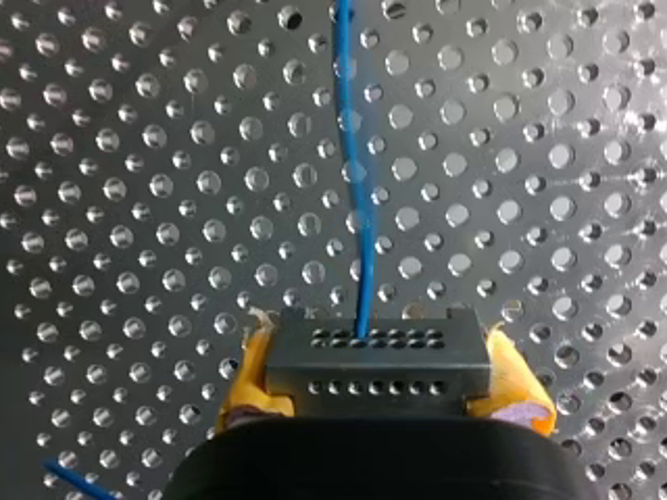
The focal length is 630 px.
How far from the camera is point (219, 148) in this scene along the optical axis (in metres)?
0.258

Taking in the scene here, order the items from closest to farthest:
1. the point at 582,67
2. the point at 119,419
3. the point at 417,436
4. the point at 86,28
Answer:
1. the point at 417,436
2. the point at 582,67
3. the point at 86,28
4. the point at 119,419

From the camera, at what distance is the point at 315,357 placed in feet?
0.413

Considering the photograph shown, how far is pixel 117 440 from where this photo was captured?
285mm

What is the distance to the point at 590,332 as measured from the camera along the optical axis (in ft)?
0.812

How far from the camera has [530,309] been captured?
247 millimetres

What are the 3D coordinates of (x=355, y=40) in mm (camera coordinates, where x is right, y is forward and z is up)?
(9, 243, 80)

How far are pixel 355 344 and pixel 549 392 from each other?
0.152 m

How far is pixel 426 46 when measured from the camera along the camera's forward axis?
0.786 ft

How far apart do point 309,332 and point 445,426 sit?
0.050 m

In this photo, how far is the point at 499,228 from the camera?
24.5cm

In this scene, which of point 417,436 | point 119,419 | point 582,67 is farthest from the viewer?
point 119,419

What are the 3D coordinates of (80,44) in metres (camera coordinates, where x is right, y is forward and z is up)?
(-0.101, 0.261, 0.082)

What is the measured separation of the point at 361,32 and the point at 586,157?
0.322ft

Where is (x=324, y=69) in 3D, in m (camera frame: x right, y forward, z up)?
(-0.004, 0.247, 0.070)

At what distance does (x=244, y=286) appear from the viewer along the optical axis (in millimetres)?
265

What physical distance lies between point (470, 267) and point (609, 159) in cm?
6.7

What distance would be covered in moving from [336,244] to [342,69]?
0.069m

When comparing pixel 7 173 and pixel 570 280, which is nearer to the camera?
pixel 570 280

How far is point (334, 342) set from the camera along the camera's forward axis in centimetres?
13.1

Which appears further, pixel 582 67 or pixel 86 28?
pixel 86 28

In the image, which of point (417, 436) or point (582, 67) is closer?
point (417, 436)

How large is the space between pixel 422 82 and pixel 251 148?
7.3 cm
